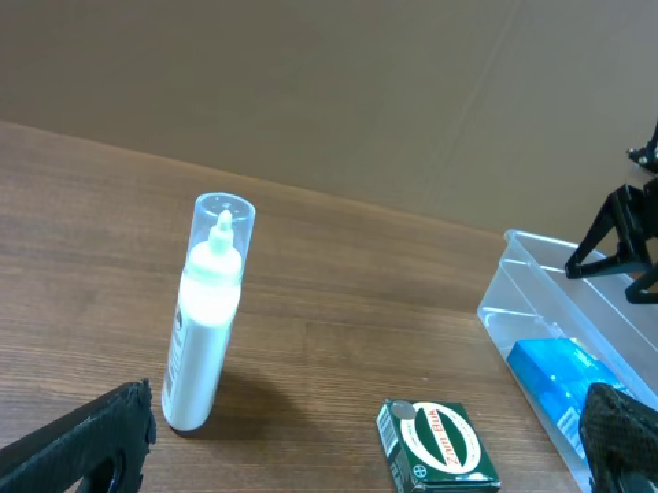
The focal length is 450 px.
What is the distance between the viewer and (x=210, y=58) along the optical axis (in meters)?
0.525

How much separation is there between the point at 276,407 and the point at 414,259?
0.291 meters

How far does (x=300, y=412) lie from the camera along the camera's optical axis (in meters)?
0.304

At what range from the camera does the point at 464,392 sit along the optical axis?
0.363m

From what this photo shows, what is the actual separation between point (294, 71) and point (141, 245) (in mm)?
274

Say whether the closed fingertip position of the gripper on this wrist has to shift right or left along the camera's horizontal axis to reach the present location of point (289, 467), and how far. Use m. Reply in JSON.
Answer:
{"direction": "left", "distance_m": 0.031}

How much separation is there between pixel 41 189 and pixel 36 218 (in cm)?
5.3

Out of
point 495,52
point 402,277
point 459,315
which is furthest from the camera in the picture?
point 495,52

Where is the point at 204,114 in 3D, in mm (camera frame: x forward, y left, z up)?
(560, 150, 162)

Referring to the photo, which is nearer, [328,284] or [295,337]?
[295,337]

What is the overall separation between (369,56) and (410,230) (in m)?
0.230

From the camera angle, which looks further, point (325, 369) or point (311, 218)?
point (311, 218)

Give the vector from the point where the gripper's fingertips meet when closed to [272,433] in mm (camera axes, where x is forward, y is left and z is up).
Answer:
(190, 43, -85)

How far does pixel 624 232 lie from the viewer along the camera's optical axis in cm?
31.1

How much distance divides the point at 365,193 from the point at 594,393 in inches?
22.14

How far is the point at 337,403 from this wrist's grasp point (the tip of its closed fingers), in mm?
238

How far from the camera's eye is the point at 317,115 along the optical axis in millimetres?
571

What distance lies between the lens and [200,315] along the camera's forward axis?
0.737ft

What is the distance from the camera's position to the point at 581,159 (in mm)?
632

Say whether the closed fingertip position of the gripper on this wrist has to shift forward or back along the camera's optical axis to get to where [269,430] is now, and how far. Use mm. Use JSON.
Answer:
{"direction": "forward", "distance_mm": 192}

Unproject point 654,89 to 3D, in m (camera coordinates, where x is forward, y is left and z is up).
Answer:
(0.579, -0.456, 0.221)

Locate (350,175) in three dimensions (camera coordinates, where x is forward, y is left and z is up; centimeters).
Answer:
(62.1, -3.1, 9.8)

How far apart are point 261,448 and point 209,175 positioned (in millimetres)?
386

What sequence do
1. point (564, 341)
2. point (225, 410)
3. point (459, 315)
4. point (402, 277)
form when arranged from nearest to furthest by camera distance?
point (225, 410), point (564, 341), point (459, 315), point (402, 277)

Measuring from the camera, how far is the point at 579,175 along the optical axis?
647mm

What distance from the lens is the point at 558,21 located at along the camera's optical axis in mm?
524

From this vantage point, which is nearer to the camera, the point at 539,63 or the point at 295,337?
the point at 295,337
